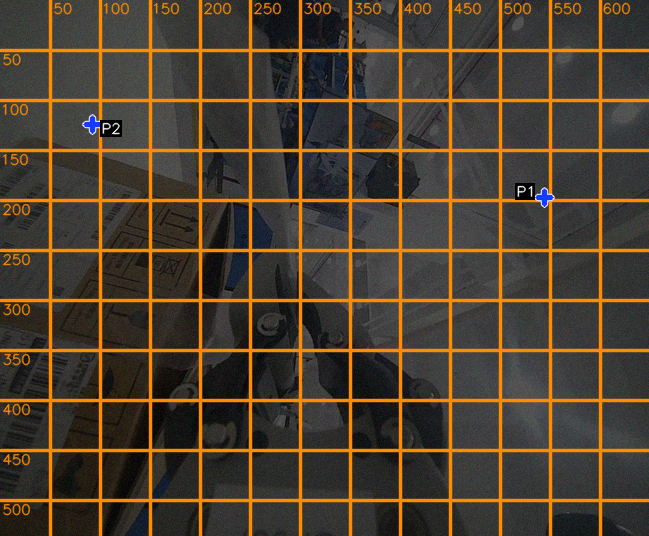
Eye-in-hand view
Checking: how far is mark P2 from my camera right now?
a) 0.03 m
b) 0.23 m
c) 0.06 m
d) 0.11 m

b)

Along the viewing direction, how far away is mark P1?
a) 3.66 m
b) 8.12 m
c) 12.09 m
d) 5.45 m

a)

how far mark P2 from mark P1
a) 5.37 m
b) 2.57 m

a)

